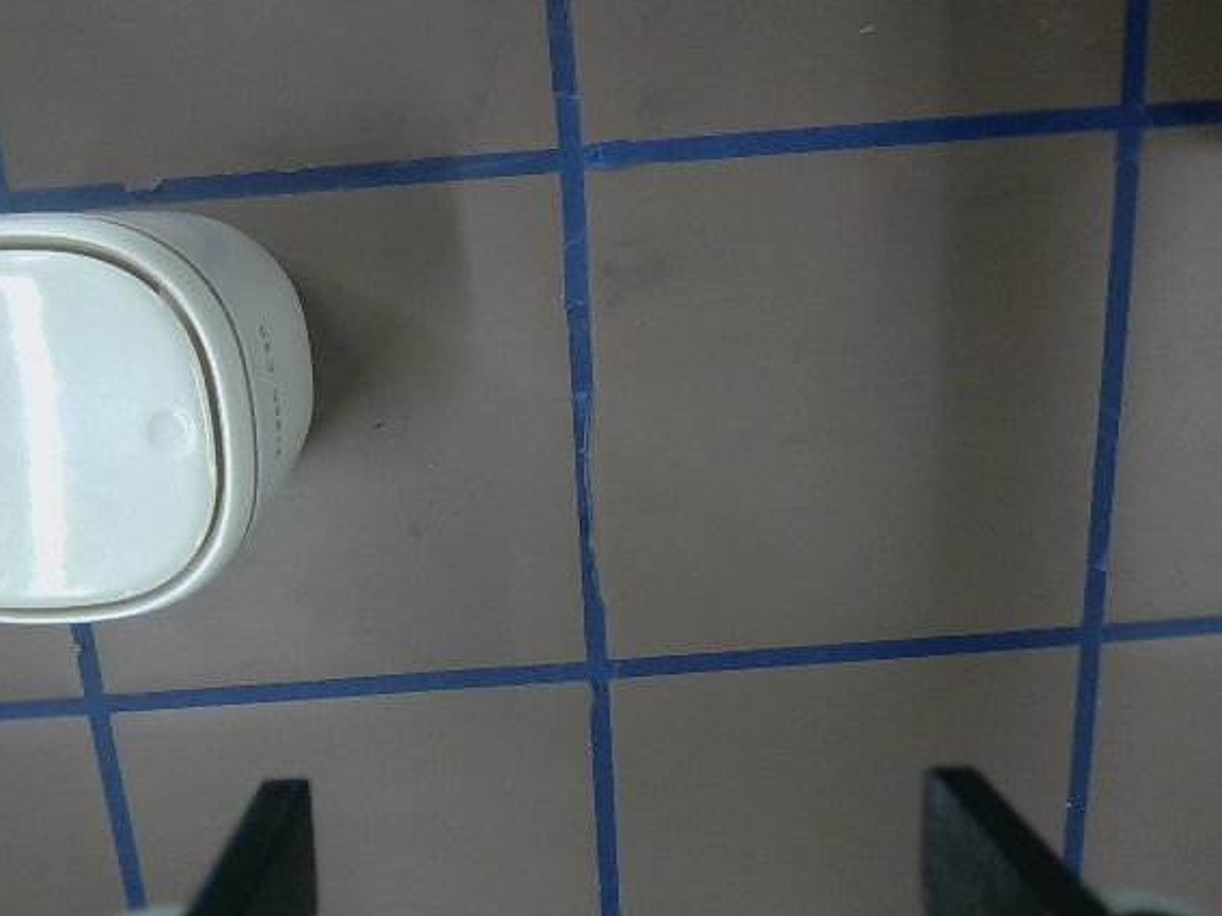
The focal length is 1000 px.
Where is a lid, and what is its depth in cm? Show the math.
Pixel: (26, 406)
Edge pixels: (30, 251), (30, 606)
Size in pixels = 606 − 251 = 355 px
Real size ≈ 11.1 cm
Distance = focal length × real size / size in pixels = 1000 × 11.1 / 355 = 31.3 cm
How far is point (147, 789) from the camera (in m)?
0.49
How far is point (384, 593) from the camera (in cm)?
46.4
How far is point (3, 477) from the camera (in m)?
0.30
